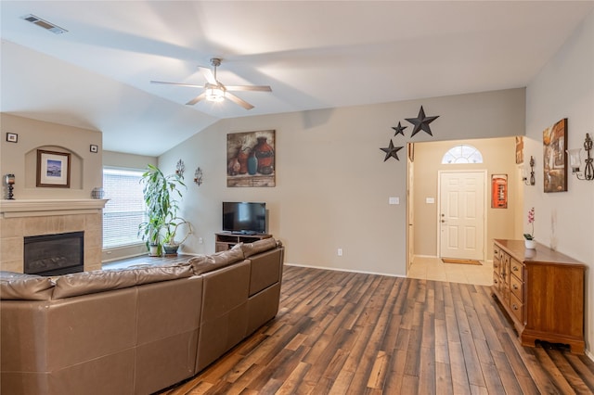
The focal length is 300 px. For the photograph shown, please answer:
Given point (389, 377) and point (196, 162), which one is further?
point (196, 162)

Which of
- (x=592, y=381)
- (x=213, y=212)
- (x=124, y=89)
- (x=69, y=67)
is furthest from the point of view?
(x=213, y=212)

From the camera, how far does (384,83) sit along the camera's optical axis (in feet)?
14.7

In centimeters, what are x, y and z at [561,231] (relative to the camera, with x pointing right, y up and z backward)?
(279, -36, -320)

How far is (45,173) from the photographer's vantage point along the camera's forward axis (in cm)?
489

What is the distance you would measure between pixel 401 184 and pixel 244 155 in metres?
3.27

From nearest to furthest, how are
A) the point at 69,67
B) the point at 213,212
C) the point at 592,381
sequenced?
the point at 592,381, the point at 69,67, the point at 213,212

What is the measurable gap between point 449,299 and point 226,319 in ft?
10.2

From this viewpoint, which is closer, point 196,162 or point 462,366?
point 462,366

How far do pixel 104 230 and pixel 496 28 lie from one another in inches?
289

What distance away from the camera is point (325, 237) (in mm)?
5820

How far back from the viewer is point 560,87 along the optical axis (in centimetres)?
335

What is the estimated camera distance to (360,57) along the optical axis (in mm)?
3652

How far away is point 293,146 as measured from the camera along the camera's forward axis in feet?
20.0

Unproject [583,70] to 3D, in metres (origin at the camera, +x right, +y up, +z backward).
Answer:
(2.66, 1.18, -2.82)

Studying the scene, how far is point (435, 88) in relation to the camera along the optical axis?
183 inches

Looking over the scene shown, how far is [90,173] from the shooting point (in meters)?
5.54

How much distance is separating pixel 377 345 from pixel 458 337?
34.4 inches

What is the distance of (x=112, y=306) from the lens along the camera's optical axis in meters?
1.80

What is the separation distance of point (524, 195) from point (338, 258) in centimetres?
309

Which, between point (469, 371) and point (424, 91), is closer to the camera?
point (469, 371)

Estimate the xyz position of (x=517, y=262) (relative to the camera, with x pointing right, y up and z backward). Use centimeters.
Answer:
(226, -67, -312)

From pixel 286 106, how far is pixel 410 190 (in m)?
3.00
